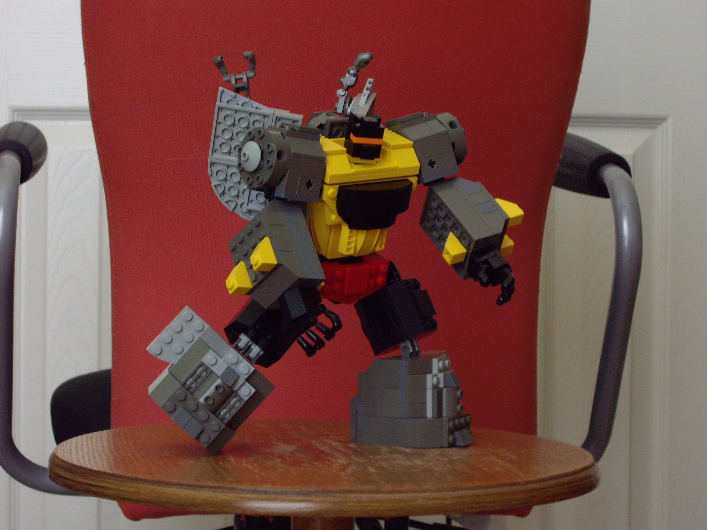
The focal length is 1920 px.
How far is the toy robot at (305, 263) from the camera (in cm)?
104.0
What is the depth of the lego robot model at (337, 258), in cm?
104.0
